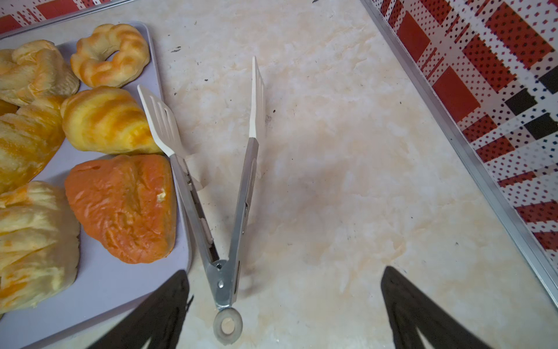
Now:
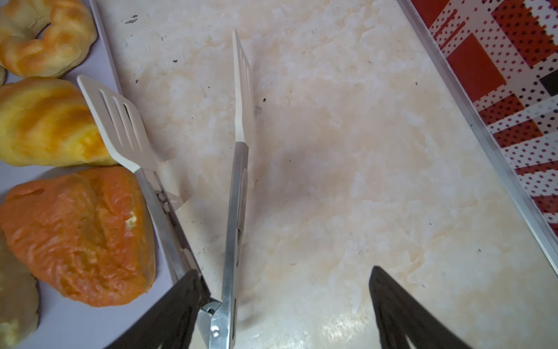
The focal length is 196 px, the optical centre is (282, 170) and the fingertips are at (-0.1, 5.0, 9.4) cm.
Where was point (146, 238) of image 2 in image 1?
[170, 211]
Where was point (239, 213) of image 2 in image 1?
[248, 191]
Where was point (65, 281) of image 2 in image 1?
[108, 234]
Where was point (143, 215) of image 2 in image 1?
[171, 192]
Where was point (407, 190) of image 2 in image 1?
[391, 188]
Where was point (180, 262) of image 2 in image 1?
[198, 227]
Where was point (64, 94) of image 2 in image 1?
[124, 99]
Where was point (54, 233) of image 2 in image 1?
[106, 195]
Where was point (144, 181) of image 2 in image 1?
[176, 164]
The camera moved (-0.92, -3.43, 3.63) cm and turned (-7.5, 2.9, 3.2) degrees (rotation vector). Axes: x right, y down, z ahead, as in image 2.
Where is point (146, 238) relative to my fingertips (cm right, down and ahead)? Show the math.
In image 1: (170, 211)
Lens distortion: small
Corrected for the turn = (170, 211) rotated by (7.5, -2.9, -3.2) degrees = (161, 192)
Parallax in y = 192 - 238 = -46 px
Pixels from centre = 192 - 170 = 22 px
Depth = (focal length × move down - pixels from centre × move ahead) / parallax = (196 × (-3.43) - 22 × 3.63) / (-46) = (-672.28 - 79.86) / (-46) = -752.14 / (-46) = 16.4 cm
Right of the camera ≈ -11.5 cm
Down from the camera ≈ 5.4 cm
From the fingertips = (right, down, depth) - fingertips = (-11.5, 5.4, 16.4) - (-0.1, 5.0, 9.4) = (-11.4, 0.4, 7.0) cm
If I closed now, would that point be between the fingertips? no
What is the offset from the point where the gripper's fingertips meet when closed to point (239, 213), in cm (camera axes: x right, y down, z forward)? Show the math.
In image 1: (248, 191)
Lens distortion: small
Corrected for the turn = (248, 191) rotated by (7.5, -2.9, -3.2) degrees = (238, 167)
Parallax in y = 167 - 213 = -46 px
Pixels from centre = 167 - 170 = -3 px
Depth = (focal length × move down - pixels from centre × move ahead) / parallax = (196 × (-3.43) - (-3) × 3.63) / (-46) = (-672.28 - (-10.89)) / (-46) = -661.39 / (-46) = 14.4 cm
Right of the camera ≈ -3.2 cm
Down from the camera ≈ 2.9 cm
From the fingertips = (right, down, depth) - fingertips = (-3.2, 2.9, 14.4) - (-0.1, 5.0, 9.4) = (-3.1, -2.1, 5.0) cm
If I closed now, would that point be between the fingertips? no
